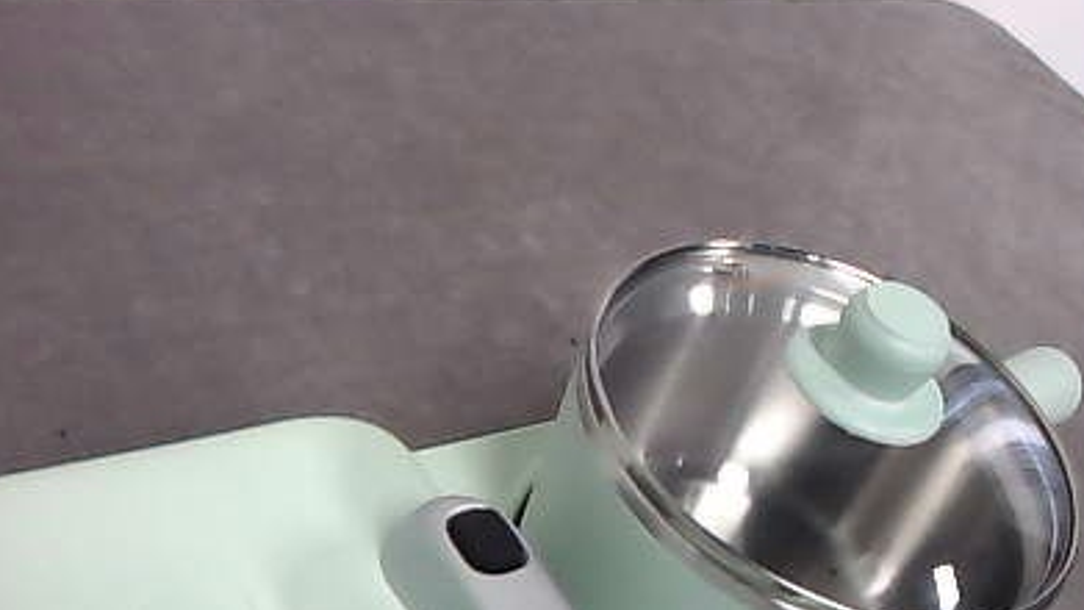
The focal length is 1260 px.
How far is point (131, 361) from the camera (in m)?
0.485
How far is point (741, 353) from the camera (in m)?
0.386
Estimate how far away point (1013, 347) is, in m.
0.715
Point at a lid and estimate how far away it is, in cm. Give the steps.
Pixel: (808, 431)
Endpoints: (589, 344), (1072, 548)
Apparent size = √((1072 − 589)² + (548 − 344)²) = 524 px
Real size ≈ 15.2 cm
Depth = focal length × real size / apparent size = 1260 × 15.2 / 524 = 36.5 cm
